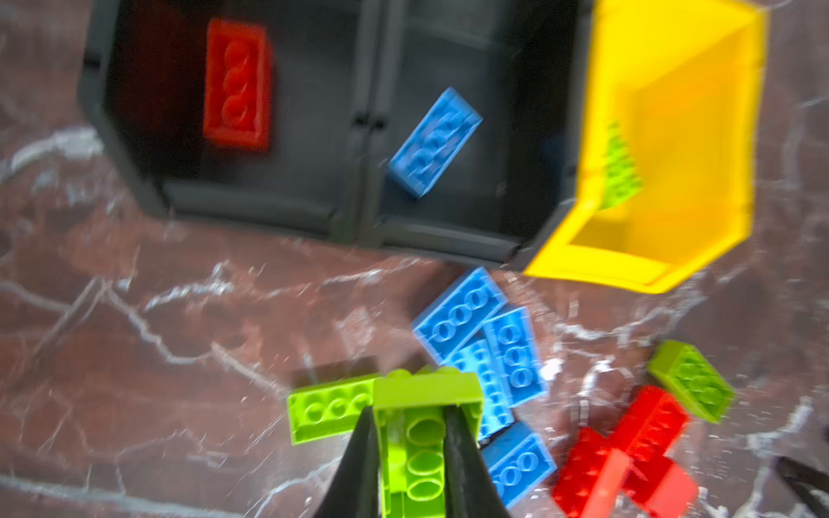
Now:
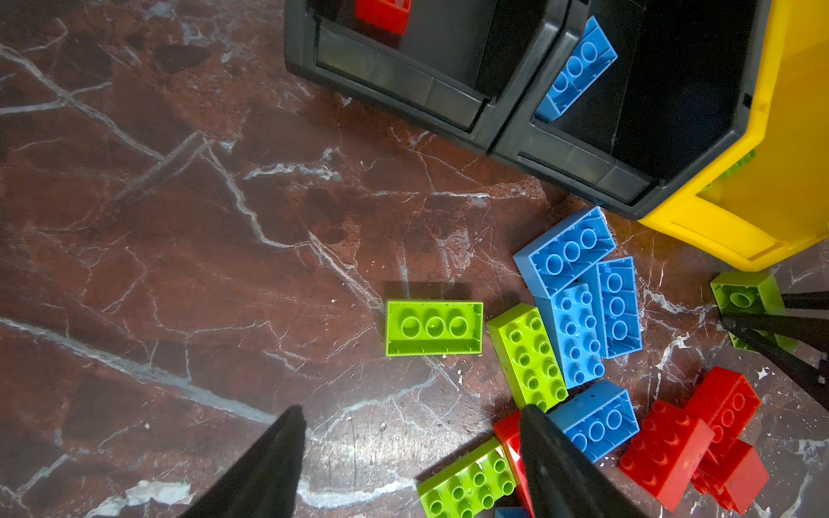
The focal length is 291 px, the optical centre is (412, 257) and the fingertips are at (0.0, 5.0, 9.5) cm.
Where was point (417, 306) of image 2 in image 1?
[319, 392]
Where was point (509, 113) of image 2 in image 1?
[354, 220]
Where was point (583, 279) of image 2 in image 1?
[481, 335]
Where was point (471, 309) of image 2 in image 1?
[372, 384]
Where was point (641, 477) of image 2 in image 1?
[566, 508]
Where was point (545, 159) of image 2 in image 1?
[412, 241]
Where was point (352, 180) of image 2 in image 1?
[245, 287]
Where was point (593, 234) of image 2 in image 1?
[483, 292]
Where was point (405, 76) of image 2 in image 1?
[253, 207]
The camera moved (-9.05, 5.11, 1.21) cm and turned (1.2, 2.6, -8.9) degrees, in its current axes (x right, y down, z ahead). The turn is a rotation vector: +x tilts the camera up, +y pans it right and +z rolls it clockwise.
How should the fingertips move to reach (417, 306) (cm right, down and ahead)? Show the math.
Match in image 1: (319, 392)
Lens distortion: small
Without the rotation = (319, 392) rotated by (-1.2, -2.6, 8.9) degrees = (282, 384)
Parallax in x = 282 − 417 = -135 px
Pixels from centre = 282 − 412 = -130 px
Depth = (focal length × move right − pixels from centre × move ahead) ÷ parallax = (291 × (-9.05) − (-130) × 1.21) ÷ (-135) = (-2633.55 − (-157.3)) ÷ (-135) = -2476.25 ÷ (-135) = 18.3 cm
Right of the camera ≈ 0.3 cm
Down from the camera ≈ 2.9 cm
From the fingertips = (right, down, depth) − fingertips = (0.3, 2.9, 18.3) − (0.0, 5.0, 9.5) = (0.3, -2.1, 8.8) cm
Would the fingertips close on that exact spot? no
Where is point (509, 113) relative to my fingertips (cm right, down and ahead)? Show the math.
Match in image 1: (354, 220)
Lens distortion: small
Without the rotation = (354, 220) rotated by (-1.2, -2.6, 8.9) degrees = (346, 216)
Parallax in x = 346 − 509 = -163 px
Pixels from centre = 346 − 412 = -66 px
Depth = (focal length × move right − pixels from centre × move ahead) ÷ parallax = (291 × (-9.05) − (-66) × 1.21) ÷ (-163) = (-2633.55 − (-79.86)) ÷ (-163) = -2553.69 ÷ (-163) = 15.7 cm
Right of the camera ≈ 5.2 cm
Down from the camera ≈ -7.3 cm
From the fingertips = (right, down, depth) − fingertips = (5.2, -7.3, 15.7) − (0.0, 5.0, 9.5) = (5.2, -12.3, 6.2) cm
Would the fingertips close on that exact spot? no
